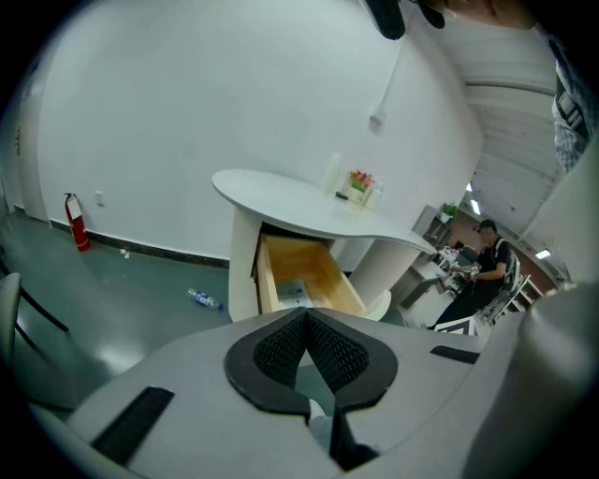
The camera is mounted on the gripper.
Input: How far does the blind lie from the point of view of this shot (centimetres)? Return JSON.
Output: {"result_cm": null}
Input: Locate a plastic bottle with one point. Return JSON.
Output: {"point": [201, 299]}
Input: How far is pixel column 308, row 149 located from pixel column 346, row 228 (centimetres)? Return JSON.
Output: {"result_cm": 58.7}
